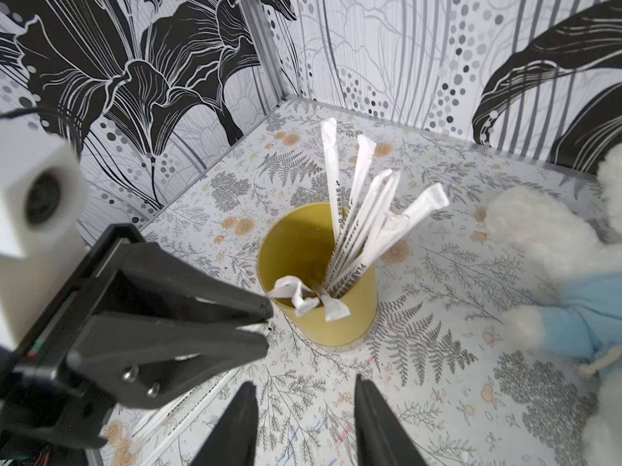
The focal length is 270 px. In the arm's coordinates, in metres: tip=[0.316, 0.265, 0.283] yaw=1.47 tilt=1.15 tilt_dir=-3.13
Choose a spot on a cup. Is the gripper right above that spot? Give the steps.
Cup: pixel (298, 247)
Where the gripper would land: (369, 448)
Offset right in the image: about -0.052 m
Offset up in the image: about 0.180 m
Image right, in the arm's axes = (cos(yaw), sin(yaw)) = (cos(1.47), sin(1.47)) = (0.101, 0.995)
Image up, in the arm's axes = (-sin(yaw), cos(yaw)) = (-0.995, 0.101)
Move = offset right * image right + offset up * image up = -0.052 * (0.101, 0.995) + 0.180 * (-0.995, 0.101) = (-0.184, -0.034) m
Goal = tip + move = (0.316, 0.265) + (-0.184, -0.034) = (0.132, 0.231) m
Length of the move = sqrt((-0.184)^2 + (-0.034)^2) = 0.187 m
Lined up (within 0.02 m)? 0.187 >= 0.02, so no
